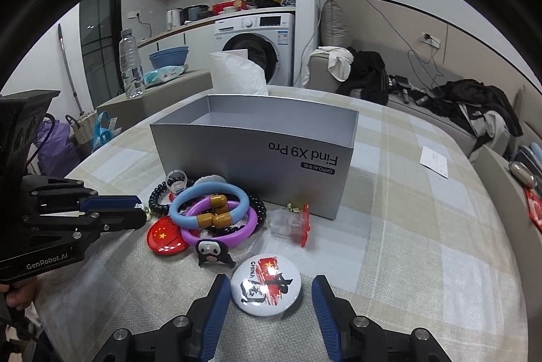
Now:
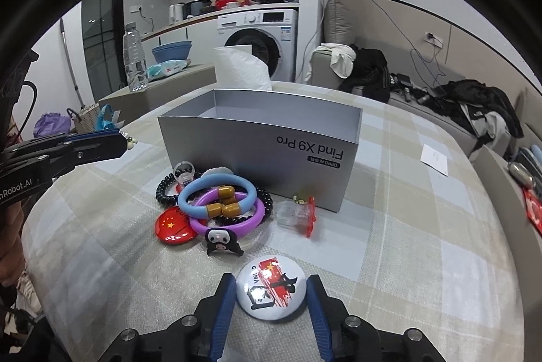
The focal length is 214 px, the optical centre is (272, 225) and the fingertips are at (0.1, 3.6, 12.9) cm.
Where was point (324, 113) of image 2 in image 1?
[319, 117]
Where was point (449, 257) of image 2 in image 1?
[451, 263]
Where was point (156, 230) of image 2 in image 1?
[148, 241]
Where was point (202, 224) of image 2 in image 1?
[194, 235]
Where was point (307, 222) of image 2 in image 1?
[302, 231]
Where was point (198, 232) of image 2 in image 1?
[189, 243]
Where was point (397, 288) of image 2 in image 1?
[396, 298]
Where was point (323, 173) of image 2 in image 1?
[317, 179]
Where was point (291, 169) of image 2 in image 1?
[284, 176]
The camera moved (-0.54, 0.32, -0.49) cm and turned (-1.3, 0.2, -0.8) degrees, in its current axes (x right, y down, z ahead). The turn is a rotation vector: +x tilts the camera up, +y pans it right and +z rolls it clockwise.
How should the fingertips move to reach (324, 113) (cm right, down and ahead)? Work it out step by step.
Same point in image 1: (319, 117)
Lens distortion: too large to triangulate
Depth ≈ 20.1 cm
Right of the camera ≈ 5.5 cm
Down from the camera ≈ -12.0 cm
Offset = (right, down, depth) - fingertips = (5.5, -12.0, 20.1) - (0.1, 3.6, 12.9) = (5.4, -15.6, 7.2) cm
Between the fingers? no
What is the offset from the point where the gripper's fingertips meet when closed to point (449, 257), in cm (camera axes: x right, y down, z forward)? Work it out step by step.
Same point in image 1: (451, 263)
Lens distortion: too large to triangulate
Depth ≈ 14.0 cm
Right of the camera ≈ 15.8 cm
Down from the camera ≈ 2.9 cm
Offset = (right, down, depth) - fingertips = (15.8, 2.9, 14.0) - (0.1, 3.6, 12.9) = (15.7, -0.7, 1.1) cm
Between the fingers? no
